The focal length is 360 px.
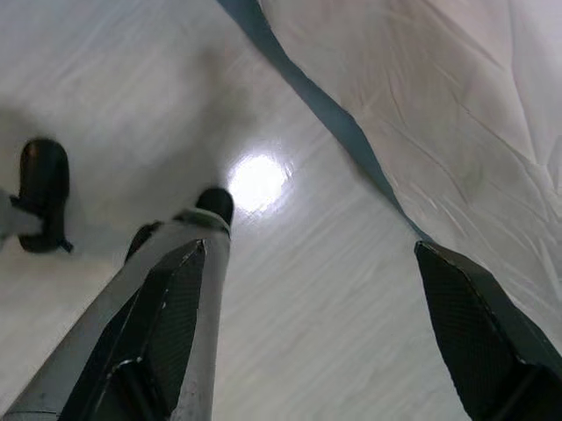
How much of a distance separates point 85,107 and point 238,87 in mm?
241

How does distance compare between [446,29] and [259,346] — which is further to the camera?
[259,346]

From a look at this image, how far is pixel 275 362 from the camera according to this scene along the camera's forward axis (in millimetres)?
681

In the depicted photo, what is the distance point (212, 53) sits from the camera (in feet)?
1.852

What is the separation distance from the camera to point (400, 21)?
0.772 ft

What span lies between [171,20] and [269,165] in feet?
0.887

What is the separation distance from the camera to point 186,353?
9.5 cm

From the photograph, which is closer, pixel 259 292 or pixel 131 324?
pixel 131 324

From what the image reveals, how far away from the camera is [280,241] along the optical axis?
637 mm

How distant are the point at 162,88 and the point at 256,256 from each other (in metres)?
0.320

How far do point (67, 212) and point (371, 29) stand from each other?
53.5 centimetres

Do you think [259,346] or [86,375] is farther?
[259,346]

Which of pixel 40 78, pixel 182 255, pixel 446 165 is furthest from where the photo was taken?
pixel 40 78

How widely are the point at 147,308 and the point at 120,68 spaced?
1.884 feet

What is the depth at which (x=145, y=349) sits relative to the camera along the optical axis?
0.068 m

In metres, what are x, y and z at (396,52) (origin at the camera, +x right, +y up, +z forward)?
(0.084, 0.112, 0.260)

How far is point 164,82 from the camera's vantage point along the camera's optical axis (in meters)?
0.563

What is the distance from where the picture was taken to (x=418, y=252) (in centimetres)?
11.3

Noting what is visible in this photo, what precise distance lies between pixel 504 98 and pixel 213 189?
0.459 metres

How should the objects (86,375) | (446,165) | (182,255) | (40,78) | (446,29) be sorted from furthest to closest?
(40,78)
(446,165)
(446,29)
(182,255)
(86,375)

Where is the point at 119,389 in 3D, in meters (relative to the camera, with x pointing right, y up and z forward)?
(-0.031, -0.035, 0.067)

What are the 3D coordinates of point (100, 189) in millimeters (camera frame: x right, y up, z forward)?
(-295, 26, 577)

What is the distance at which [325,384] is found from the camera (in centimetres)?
70.5
